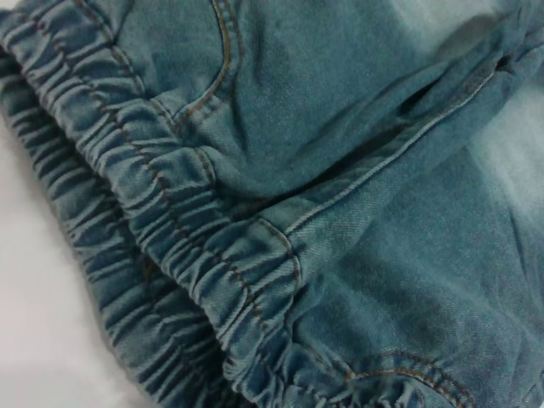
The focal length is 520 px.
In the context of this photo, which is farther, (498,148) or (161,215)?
(498,148)

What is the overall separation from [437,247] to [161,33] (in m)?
0.176

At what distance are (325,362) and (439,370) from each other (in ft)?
0.219

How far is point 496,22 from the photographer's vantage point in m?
0.407

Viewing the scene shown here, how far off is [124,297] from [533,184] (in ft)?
0.944

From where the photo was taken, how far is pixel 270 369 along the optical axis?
19.8 centimetres

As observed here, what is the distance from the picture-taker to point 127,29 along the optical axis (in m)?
0.213

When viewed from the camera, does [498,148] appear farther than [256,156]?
Yes

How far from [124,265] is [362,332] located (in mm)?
112

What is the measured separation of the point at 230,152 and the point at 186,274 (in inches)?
2.45

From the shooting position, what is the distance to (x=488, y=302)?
0.281 m

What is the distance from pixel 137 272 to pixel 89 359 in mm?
33

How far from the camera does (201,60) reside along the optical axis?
0.775 feet

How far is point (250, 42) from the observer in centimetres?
25.4

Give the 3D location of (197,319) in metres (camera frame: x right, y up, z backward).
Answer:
(-0.025, -0.041, -0.190)

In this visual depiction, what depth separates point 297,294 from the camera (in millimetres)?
214

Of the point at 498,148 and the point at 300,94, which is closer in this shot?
the point at 300,94

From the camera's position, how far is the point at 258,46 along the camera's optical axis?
0.257 meters

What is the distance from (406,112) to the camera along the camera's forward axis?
0.969 feet

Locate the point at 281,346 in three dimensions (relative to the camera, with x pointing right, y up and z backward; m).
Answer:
(0.006, -0.055, -0.205)

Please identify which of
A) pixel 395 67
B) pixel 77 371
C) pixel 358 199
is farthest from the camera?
pixel 395 67

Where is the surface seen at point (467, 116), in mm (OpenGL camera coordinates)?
(114, 51, -297)

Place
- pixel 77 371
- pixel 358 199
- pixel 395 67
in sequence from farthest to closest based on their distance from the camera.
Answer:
pixel 395 67 > pixel 358 199 > pixel 77 371
